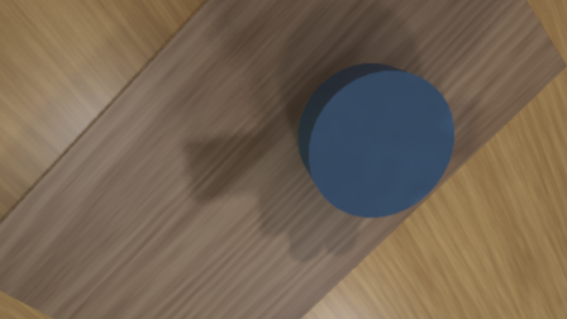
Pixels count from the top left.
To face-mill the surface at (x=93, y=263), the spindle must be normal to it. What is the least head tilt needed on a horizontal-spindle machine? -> Roughly 90°.
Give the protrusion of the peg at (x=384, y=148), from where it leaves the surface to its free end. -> Roughly 15 millimeters.
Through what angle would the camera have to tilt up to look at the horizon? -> Roughly 67°.
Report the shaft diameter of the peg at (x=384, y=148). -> Roughly 46 millimeters.
